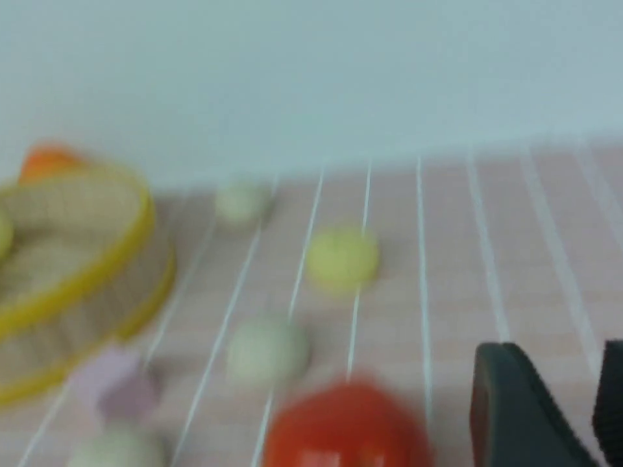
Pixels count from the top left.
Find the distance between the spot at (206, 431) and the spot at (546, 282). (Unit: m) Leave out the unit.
0.258

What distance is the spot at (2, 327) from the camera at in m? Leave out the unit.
0.367

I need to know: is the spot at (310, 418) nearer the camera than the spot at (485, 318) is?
Yes.

